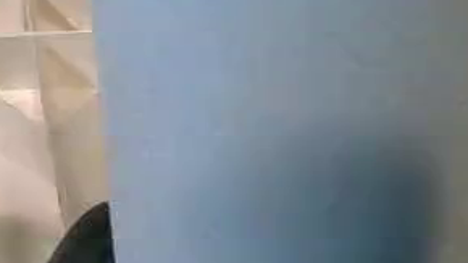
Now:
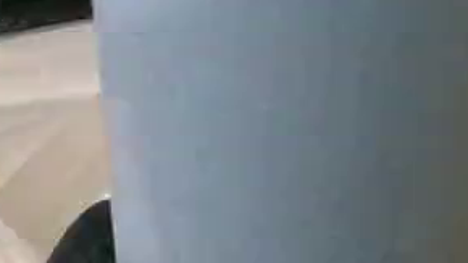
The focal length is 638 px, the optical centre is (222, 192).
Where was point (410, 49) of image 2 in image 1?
out of view
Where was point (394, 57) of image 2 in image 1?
out of view
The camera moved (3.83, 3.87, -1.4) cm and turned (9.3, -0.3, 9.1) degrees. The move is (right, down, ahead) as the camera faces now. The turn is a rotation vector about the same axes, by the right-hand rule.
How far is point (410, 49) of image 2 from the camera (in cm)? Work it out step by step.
Match in image 1: out of view, so can't triangulate
Depth by eye ~ 4.7 cm
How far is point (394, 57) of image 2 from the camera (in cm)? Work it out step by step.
Match in image 1: out of view, so can't triangulate
Depth by eye ~ 4.7 cm
